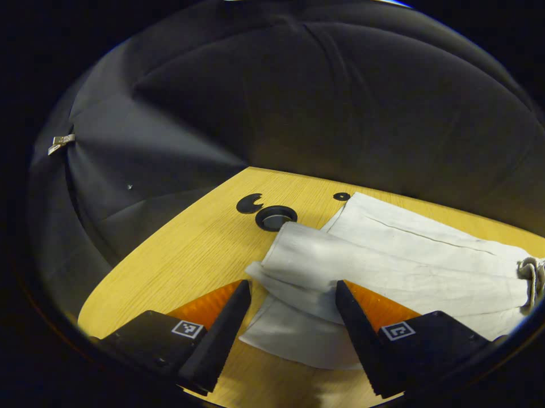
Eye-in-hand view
Operator: Depth of the spot at [269, 81] from the viewer?
1: 34 cm
2: 18 cm
Robot: 2
Operator: At what distance from the camera does the cuffs seen at [297, 266] appear?
1: 27 cm
2: 15 cm
Robot: 2
Operator: What's the camera's distance to the spot at [221, 106]?
1: 51 cm
2: 104 cm
3: 12 cm
4: 25 cm
Robot: 4
Operator: Estimate the distance from the camera to the spot at [161, 272].
1: 5 cm
2: 3 cm
3: 17 cm
4: 9 cm
Robot: 3
Operator: Tell which is farther away: the spot at [242, 228] or the spot at [246, 267].
1: the spot at [242, 228]
2: the spot at [246, 267]
Robot: 1
Operator: Estimate, in the real 3D scene, the distance from the cuffs seen at [297, 266] to the spot at [221, 106].
1: 6 cm
2: 28 cm
3: 16 cm
4: 10 cm
Robot: 2
